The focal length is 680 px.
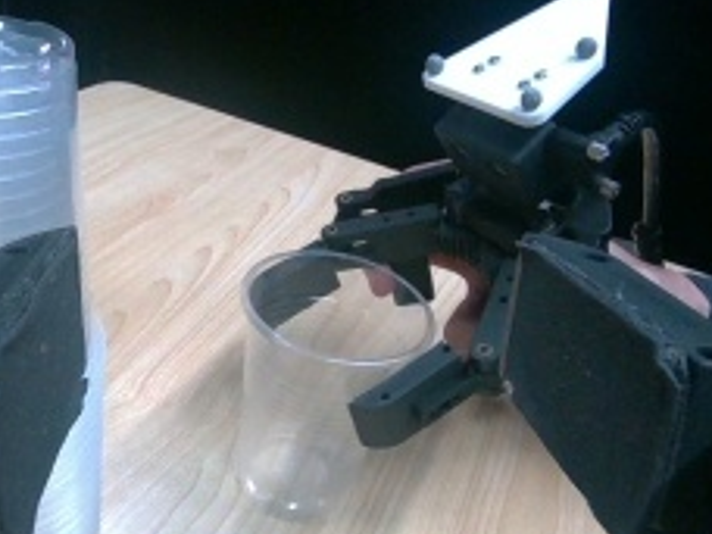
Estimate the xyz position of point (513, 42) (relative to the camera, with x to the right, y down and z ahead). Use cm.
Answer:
(5.8, -8.6, 27.1)

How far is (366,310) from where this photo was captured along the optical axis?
0.278m

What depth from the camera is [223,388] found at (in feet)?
1.084

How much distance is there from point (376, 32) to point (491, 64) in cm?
76.1

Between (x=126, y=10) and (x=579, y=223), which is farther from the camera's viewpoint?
(x=126, y=10)

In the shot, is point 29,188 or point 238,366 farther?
point 238,366

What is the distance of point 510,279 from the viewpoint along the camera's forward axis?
0.265 metres

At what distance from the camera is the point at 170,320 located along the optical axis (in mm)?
366

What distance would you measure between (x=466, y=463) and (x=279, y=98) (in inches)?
34.88

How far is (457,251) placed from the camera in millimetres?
293

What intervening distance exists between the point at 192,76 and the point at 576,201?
105.3 cm

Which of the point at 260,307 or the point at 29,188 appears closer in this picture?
the point at 29,188

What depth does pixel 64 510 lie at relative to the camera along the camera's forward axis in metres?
0.205

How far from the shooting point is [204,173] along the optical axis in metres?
0.533

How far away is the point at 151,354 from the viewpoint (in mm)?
339

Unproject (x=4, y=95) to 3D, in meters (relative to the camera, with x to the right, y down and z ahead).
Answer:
(-0.075, -0.037, 0.135)

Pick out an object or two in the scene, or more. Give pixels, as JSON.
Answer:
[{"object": "single clear cup", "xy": [329, 382]}]

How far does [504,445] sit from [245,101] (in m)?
0.922
